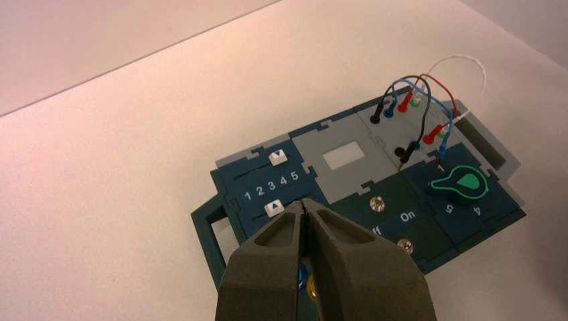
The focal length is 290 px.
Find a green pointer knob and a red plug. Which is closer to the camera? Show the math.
Green pointer knob: pixel (464, 184), depth: about 32.4 cm
Red plug: pixel (429, 138), depth: about 37.1 cm
Depths: 32.4 < 37.1
Closer to the camera: green pointer knob
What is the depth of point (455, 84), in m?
0.536
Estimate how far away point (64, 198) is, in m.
0.427
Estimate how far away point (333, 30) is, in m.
0.606
